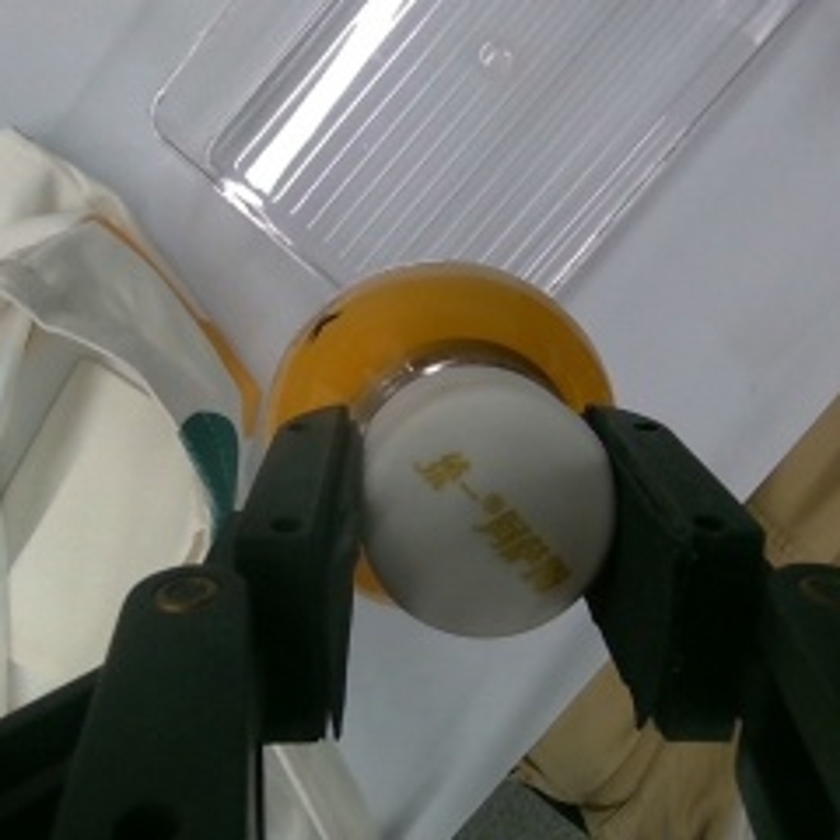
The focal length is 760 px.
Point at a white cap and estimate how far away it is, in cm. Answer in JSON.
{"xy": [484, 463], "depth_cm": 8.9}
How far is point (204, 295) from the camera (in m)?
0.358
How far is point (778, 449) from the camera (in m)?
0.382
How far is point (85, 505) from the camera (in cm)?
37.0
